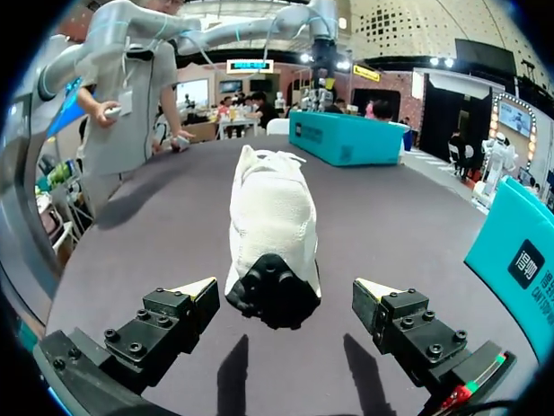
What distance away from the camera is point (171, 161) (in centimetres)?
62.7

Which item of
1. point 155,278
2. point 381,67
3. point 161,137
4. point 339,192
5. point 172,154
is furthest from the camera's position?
point 381,67

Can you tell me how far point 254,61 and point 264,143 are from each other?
6.703 m

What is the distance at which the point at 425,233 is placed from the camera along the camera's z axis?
24.6 cm

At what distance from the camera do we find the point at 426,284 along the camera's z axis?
0.532 ft

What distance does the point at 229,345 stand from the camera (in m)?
0.126

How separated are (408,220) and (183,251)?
36.6cm

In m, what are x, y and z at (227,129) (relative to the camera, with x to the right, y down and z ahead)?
(-0.781, -1.222, 2.718)

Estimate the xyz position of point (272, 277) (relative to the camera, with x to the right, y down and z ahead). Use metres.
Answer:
(-0.003, 0.044, 0.116)

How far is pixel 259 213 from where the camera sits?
11.9 centimetres

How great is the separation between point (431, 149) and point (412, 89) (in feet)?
7.261

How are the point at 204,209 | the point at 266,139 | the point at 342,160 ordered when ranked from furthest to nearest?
the point at 266,139
the point at 342,160
the point at 204,209

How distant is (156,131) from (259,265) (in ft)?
11.208

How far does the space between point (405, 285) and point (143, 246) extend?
1.166 ft

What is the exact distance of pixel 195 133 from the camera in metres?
2.334

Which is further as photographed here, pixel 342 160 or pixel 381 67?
pixel 381 67

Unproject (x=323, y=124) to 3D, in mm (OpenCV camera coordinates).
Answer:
(137, -251, 515)

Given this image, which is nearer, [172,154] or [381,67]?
[172,154]

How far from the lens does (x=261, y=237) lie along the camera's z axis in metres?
0.117

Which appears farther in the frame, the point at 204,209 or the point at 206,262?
the point at 204,209

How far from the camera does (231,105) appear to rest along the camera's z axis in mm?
2701

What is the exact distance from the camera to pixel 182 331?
0.206ft

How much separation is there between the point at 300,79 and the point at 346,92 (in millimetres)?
1742
